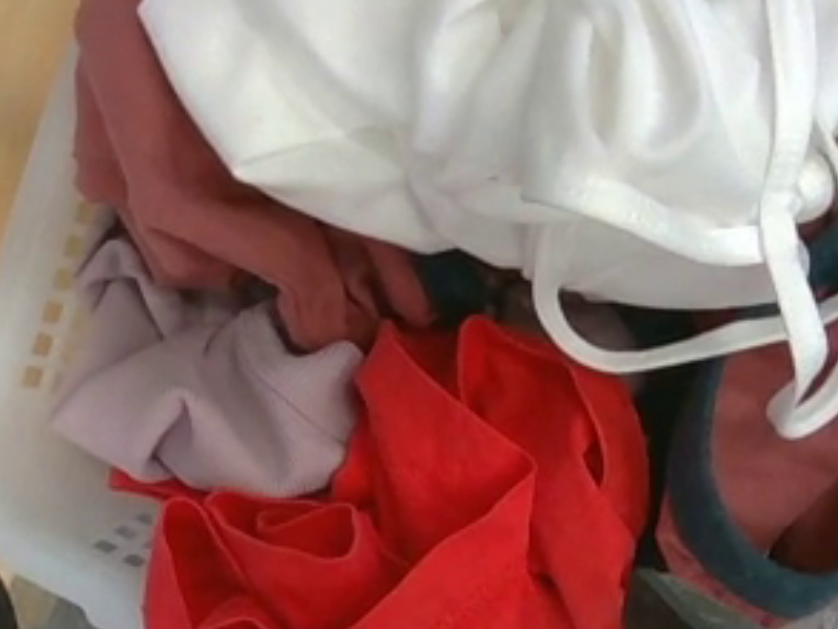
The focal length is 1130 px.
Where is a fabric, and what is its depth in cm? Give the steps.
Position in the image: (421, 598)
Edge pixels: (160, 514), (638, 528)
Size in the image = √((638 - 160)² + (528 - 514)²) = 478 px
Real size ≈ 12.5 cm
Depth = focal length × real size / size in the image = 1130 × 12.5 / 478 = 29.6 cm
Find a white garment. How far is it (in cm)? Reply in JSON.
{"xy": [556, 27], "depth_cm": 21.6}
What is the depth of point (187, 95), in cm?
26.4
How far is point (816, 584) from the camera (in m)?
0.277
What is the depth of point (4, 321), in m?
0.325
